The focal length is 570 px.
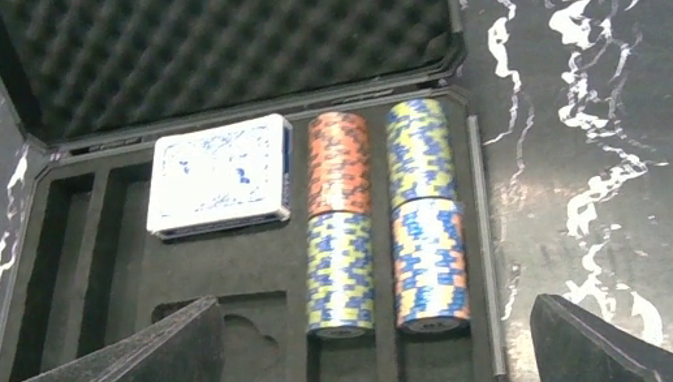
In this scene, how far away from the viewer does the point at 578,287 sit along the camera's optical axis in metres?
0.33

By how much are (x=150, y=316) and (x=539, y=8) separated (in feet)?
1.15

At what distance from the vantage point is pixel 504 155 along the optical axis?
383 mm

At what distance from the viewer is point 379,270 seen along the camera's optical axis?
0.32 meters

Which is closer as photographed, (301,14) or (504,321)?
(504,321)

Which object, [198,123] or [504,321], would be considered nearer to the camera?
[504,321]

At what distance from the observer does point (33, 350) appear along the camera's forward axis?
396mm

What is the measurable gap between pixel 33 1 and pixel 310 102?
21.4 centimetres

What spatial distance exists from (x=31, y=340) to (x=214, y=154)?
182 millimetres

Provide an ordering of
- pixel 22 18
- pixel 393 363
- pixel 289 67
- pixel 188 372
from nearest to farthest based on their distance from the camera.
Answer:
pixel 188 372, pixel 393 363, pixel 289 67, pixel 22 18

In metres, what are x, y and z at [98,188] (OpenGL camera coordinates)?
(-0.169, 0.001, -0.420)

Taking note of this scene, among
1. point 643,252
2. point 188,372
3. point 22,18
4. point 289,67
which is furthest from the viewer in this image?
point 22,18

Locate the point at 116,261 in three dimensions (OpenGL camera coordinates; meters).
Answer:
(-0.155, -0.051, -0.412)

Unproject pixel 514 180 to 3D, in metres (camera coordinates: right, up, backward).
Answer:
(0.121, 0.007, -0.373)

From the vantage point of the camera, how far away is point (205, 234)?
1.218 ft

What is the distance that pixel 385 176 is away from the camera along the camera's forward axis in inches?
13.64

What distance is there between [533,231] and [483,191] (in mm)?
58

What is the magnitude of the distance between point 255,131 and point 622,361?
306 mm

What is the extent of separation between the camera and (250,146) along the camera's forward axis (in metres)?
0.37

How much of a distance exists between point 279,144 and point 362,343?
0.13 meters

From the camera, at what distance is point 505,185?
0.37 metres

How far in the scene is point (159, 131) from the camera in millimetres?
421

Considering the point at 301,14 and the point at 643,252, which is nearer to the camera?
the point at 643,252
